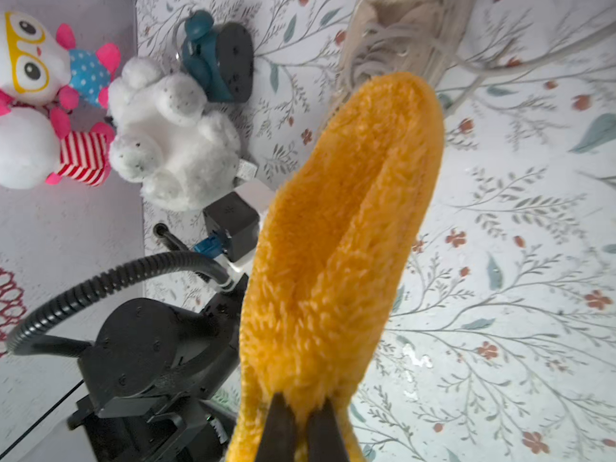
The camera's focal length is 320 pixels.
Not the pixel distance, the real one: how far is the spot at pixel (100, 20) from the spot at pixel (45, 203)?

35.2 cm

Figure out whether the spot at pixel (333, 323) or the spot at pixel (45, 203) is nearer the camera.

the spot at pixel (333, 323)

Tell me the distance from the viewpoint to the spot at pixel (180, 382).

22.2 cm

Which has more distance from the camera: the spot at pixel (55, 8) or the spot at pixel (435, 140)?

the spot at pixel (55, 8)

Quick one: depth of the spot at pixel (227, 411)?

50.8 cm

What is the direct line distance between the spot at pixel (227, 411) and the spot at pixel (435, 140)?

53.0 cm

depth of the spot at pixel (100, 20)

61.9 cm

